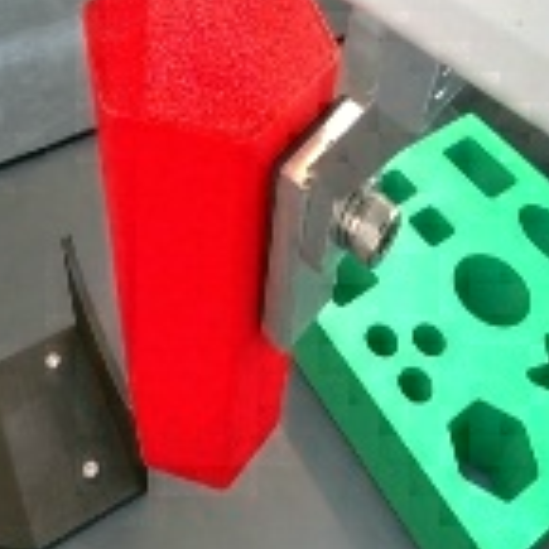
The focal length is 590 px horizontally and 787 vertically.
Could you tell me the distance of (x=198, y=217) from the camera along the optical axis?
4.59 inches

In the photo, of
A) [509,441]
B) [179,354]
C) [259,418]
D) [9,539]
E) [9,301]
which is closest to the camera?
[179,354]

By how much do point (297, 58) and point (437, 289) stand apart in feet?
1.110

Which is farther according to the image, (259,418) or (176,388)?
(259,418)

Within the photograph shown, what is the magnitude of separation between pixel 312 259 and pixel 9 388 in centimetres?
34.4

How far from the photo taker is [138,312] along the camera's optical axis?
0.134 meters

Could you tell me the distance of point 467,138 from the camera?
53.3 cm

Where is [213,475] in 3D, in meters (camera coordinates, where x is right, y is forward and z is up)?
(-0.017, 0.166, -0.043)

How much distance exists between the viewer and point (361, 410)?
0.394 metres

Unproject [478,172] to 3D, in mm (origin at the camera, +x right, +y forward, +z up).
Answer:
(170, 536, 63)

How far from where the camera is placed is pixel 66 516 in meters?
0.354

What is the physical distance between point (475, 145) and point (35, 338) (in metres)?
0.380

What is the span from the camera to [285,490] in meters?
0.393

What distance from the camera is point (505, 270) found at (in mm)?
459

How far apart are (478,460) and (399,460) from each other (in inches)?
2.91

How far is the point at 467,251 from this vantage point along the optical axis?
0.459 metres

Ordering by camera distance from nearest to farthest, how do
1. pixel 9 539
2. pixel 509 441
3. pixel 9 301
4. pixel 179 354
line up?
pixel 179 354 → pixel 9 539 → pixel 509 441 → pixel 9 301

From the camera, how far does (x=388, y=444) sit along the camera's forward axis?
38.0 cm

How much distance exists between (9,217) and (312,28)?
1.450ft

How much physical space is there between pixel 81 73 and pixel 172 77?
490 mm

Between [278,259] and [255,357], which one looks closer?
[278,259]

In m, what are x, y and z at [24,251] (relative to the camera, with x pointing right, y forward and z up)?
(-0.210, 0.477, 0.015)

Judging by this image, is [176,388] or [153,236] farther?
[176,388]
